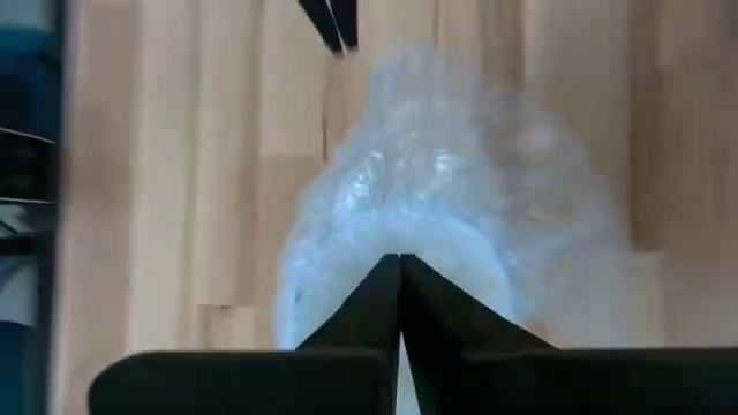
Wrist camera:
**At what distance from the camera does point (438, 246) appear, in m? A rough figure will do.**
I'd estimate 0.24 m.

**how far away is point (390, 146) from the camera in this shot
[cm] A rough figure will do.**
Estimated at 25 cm.

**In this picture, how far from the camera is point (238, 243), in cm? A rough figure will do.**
About 25 cm from the camera.

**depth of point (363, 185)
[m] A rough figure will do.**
0.25 m from the camera.

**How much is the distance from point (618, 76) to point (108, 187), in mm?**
It comes to 357 mm.

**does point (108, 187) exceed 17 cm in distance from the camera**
yep

